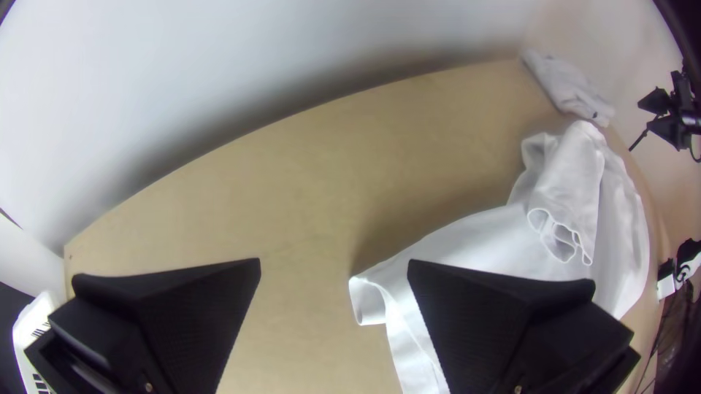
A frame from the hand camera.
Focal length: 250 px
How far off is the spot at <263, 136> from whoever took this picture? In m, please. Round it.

approx. 0.28 metres

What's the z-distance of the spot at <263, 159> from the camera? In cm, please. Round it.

approx. 26 centimetres

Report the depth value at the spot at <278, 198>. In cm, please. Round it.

approx. 24 centimetres

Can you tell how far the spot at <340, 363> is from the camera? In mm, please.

approx. 171 millimetres

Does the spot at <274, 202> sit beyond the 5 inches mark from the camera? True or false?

true

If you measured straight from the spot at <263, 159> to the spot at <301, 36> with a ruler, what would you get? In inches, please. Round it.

approx. 11 inches

